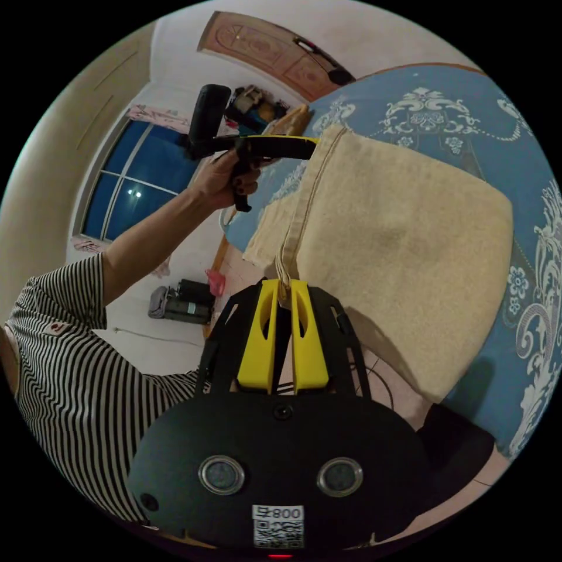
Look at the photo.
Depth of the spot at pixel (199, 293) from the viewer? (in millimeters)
The camera is 2903 mm from the spot at pixel (199, 293).
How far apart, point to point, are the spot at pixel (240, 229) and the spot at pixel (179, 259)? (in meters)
The distance is about 2.713 m.
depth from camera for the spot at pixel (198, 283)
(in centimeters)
I'd estimate 297.2 cm.
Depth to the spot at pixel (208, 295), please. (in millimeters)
The camera is 2985 mm from the spot at pixel (208, 295).
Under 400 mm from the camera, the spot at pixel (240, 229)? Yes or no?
no
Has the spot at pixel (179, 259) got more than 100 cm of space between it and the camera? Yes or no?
yes
